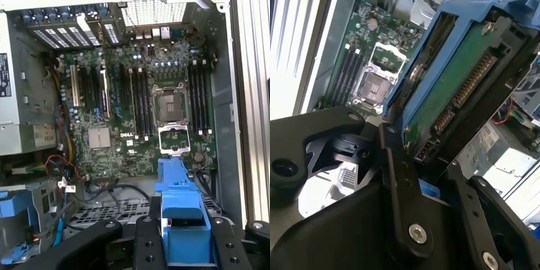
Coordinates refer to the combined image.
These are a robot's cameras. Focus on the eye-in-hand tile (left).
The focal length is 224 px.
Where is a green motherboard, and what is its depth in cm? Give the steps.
Pixel: (142, 106)
Edge pixels: (69, 112), (211, 98)
Span in pixels = sqrt((211 - 69)^2 + (112 - 98)^2) = 143 px
Actual span ≈ 30.8 cm
Depth = focal length * actual span / span in pixels = 224 * 30.8 / 143 = 48.2 cm
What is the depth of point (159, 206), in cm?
12.9
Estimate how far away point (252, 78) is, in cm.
51.8
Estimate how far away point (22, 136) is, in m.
0.344
